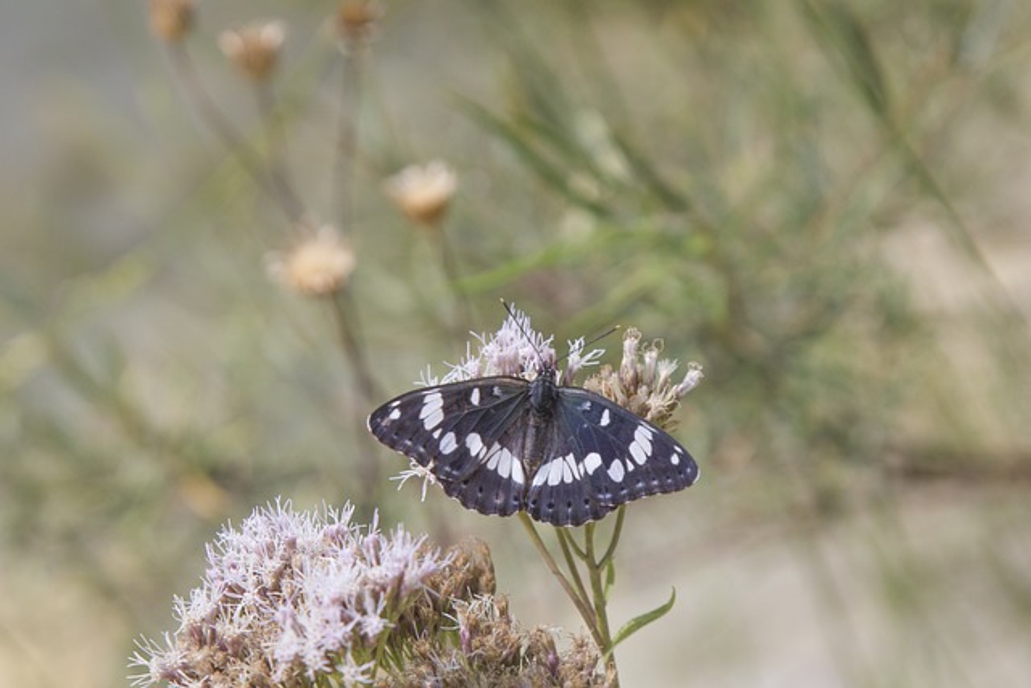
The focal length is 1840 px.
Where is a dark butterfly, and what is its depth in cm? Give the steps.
Position in the image: (534, 447)
Endpoints: (369, 421), (698, 472)
Apparent size = sqrt((698 - 369)^2 + (472 - 421)^2) = 333 px
True size ≈ 4.9 cm
Depth = focal length * true size / apparent size = 1840 * 4.9 / 333 = 27.1 cm
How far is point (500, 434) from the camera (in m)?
0.276
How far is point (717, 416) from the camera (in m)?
0.407
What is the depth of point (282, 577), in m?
0.275
